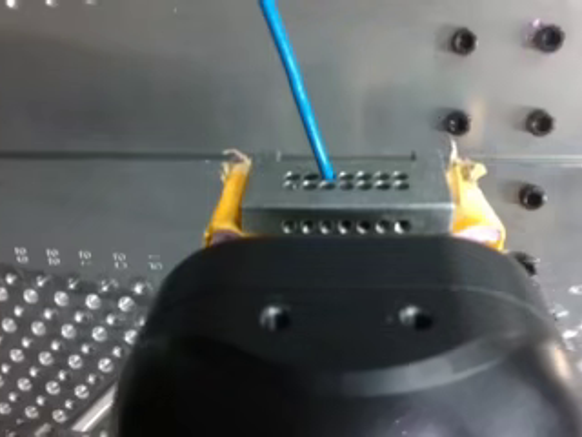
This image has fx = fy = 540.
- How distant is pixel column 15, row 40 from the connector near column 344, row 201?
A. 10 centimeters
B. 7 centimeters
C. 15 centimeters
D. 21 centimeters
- D
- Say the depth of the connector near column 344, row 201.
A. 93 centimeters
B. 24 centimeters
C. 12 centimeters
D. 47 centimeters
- C
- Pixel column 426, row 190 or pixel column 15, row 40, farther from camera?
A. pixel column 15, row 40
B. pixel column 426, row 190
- A
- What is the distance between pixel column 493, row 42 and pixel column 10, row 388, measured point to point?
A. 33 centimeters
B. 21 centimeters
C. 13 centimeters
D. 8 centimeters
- A
